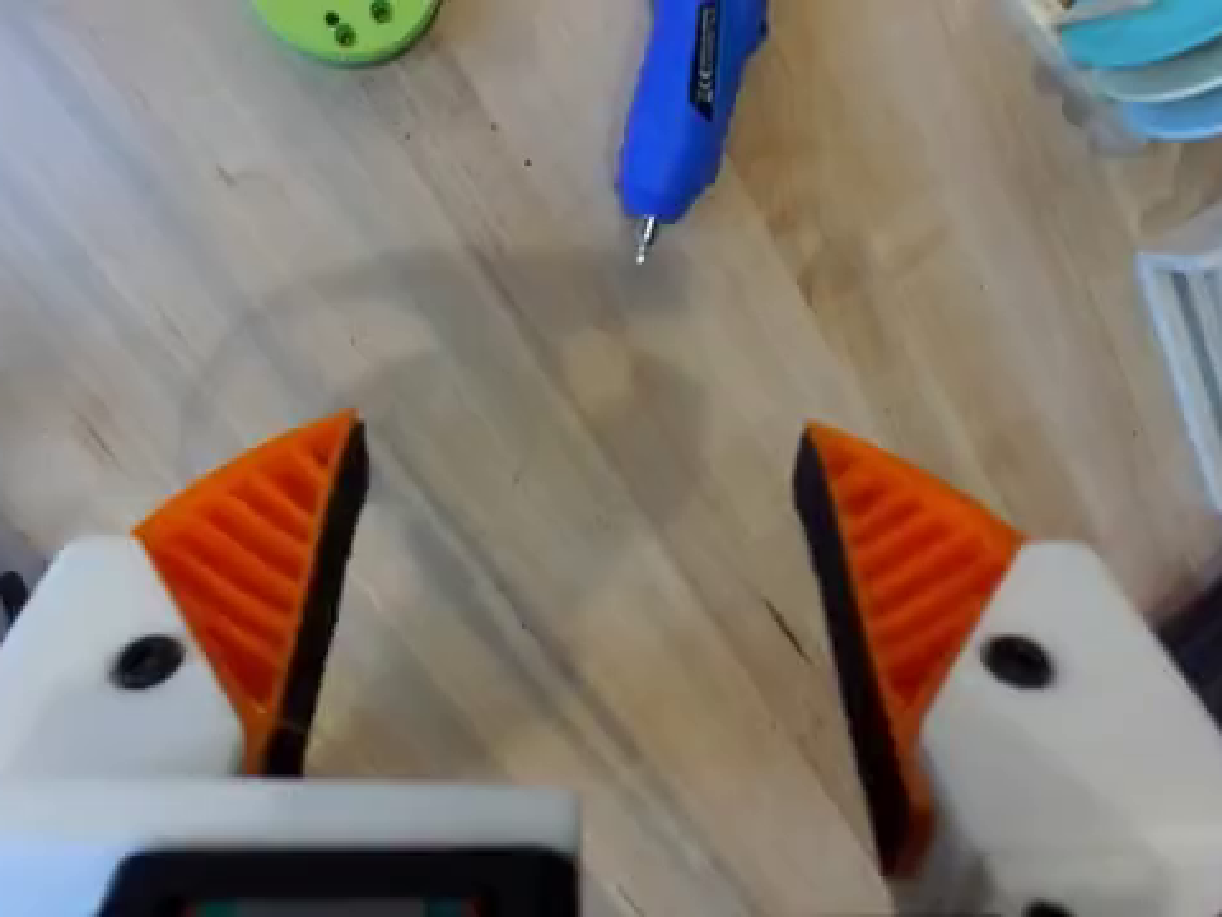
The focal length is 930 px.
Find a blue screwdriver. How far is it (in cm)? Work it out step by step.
Position in the image: (709, 36)
Edge pixels: (629, 115), (723, 137)
Span in pixels = √((723 − 629)² + (137 − 115)²) = 97 px
Physical span ≈ 4.4 cm
Depth = focal length × physical span ÷ span in pixels = 930 × 4.4 ÷ 97 = 42.2 cm
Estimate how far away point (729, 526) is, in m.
0.522
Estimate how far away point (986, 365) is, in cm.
52.9
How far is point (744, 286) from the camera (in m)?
0.490
